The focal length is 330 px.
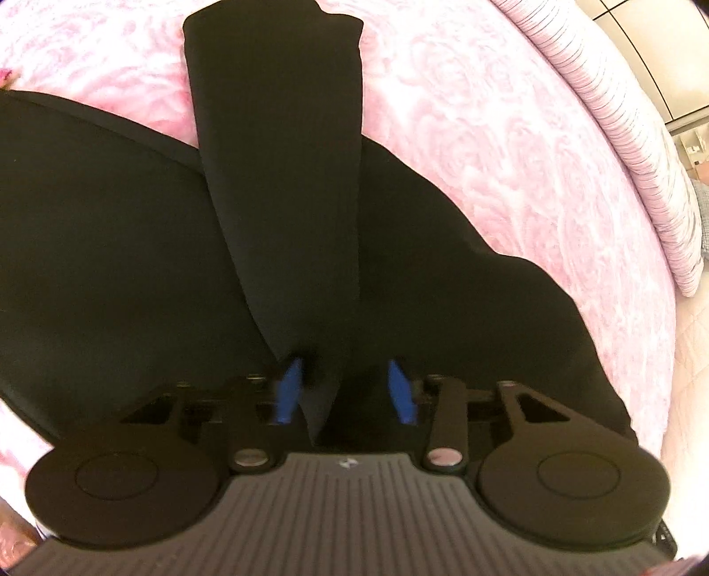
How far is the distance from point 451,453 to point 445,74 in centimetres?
35.8

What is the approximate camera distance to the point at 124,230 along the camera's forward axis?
140mm

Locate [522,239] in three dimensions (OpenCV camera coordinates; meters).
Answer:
(0.174, -0.042, 0.297)

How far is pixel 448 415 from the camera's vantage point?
0.251 feet

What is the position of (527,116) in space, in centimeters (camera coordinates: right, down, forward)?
(24.3, -22.4, 36.2)

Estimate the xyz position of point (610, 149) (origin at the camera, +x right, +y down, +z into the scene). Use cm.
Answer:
(61.6, -31.2, 54.8)

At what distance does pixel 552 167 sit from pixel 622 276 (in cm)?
26.8

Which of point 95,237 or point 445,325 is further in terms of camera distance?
point 445,325

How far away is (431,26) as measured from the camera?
1.015 ft

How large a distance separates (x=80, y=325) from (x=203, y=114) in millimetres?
134

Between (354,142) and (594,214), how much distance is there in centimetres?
44.0

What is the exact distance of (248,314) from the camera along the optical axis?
16.4 centimetres

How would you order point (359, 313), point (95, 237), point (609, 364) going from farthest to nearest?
point (609, 364), point (359, 313), point (95, 237)

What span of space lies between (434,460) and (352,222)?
0.14 metres

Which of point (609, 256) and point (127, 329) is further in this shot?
point (609, 256)

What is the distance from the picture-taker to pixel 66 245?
0.12 m

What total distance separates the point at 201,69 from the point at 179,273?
130mm

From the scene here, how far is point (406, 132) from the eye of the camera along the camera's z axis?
24.7cm

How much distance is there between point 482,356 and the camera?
20.6 cm

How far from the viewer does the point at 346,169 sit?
0.621 feet

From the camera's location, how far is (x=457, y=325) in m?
0.21

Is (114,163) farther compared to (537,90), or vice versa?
(537,90)

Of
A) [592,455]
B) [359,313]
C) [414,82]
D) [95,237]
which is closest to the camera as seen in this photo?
[592,455]
